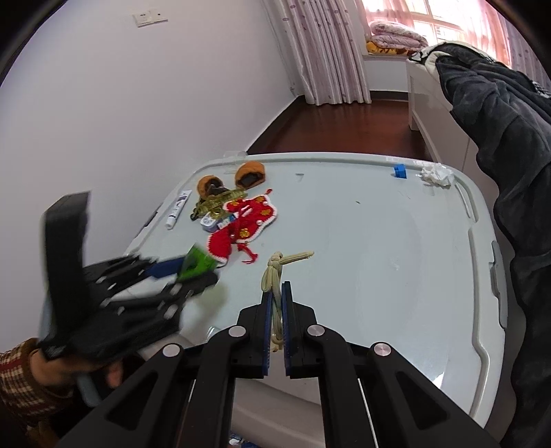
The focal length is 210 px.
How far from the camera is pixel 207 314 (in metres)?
0.249

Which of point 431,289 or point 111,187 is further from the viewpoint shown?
point 111,187

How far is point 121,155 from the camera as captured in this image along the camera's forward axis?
51.5cm

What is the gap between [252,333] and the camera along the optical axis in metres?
0.080

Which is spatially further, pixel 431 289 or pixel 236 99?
pixel 236 99

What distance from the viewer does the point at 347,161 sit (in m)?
0.351

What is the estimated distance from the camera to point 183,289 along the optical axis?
15.6cm

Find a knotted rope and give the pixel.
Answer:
[276,272]

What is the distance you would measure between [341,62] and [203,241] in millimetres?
1757

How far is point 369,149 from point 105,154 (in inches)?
47.95

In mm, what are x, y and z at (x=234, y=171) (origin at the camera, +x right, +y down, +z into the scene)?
(-95, -153, 451)

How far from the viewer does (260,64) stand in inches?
43.07

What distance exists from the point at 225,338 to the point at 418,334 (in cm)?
19.0

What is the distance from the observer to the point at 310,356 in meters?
0.067

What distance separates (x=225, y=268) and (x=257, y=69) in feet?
4.635

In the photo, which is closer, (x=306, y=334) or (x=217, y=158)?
(x=306, y=334)

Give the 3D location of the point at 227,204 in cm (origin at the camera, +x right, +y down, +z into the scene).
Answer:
(-8.4, -5.8, 34.4)

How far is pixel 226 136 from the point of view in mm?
970
